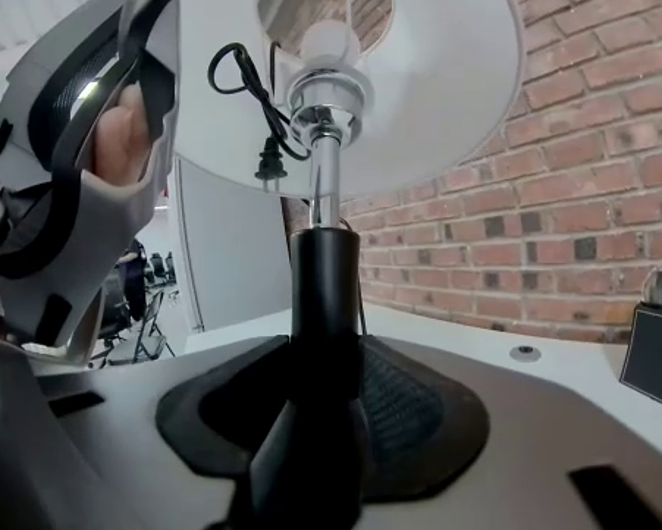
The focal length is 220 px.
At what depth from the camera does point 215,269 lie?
959 millimetres

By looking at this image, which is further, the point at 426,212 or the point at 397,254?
the point at 397,254

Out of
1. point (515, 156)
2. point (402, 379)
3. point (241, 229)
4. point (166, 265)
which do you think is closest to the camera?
point (402, 379)

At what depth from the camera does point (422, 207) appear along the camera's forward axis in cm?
54.6

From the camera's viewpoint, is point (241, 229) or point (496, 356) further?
point (241, 229)

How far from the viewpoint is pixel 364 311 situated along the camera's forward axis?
2.420ft

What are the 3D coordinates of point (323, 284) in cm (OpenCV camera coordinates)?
(-0.3, 0.9, 10.2)

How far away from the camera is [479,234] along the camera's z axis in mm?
441

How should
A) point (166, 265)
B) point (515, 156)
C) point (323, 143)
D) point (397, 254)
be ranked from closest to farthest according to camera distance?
point (323, 143) < point (515, 156) < point (397, 254) < point (166, 265)

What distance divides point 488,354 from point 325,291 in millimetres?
442

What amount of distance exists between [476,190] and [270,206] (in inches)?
36.97

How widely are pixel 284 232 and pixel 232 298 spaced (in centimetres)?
42.5

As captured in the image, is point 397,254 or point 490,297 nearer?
point 490,297

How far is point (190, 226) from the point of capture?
0.881 m

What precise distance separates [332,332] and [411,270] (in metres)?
0.569

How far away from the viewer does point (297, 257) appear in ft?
0.344

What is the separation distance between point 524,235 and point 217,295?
1114mm

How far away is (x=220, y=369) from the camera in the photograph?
75mm

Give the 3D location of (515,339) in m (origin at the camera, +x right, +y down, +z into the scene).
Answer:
(0.378, 0.168, 0.383)

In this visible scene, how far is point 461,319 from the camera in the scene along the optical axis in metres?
0.523

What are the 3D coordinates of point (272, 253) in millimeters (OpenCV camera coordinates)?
(-302, -56, 1117)

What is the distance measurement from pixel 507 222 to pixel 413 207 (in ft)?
0.793

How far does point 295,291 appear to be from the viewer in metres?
0.106
